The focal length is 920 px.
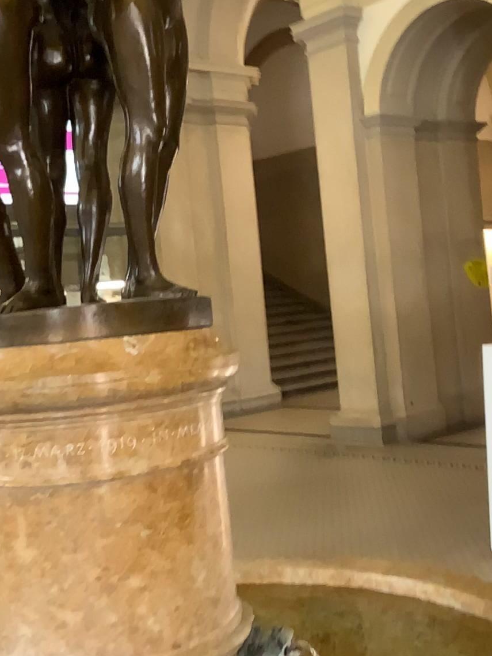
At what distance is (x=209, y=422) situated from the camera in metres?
1.64

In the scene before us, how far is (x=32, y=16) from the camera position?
1603 millimetres

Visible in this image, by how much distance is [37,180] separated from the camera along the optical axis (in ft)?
5.26

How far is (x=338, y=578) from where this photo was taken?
2457 millimetres

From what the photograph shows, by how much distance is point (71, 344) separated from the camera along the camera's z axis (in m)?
1.49

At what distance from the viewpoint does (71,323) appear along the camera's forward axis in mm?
1529

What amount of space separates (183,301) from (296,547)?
3.49 metres

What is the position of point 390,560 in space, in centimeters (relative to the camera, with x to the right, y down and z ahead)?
(40, 64, 254)

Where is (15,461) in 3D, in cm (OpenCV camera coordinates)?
(-37, 22, 153)

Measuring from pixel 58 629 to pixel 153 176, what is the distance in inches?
31.1

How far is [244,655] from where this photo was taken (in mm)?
1676

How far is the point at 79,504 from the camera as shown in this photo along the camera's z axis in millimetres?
1521

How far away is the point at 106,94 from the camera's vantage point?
1662mm

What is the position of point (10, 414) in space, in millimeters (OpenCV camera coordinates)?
(-376, 137, 1518)
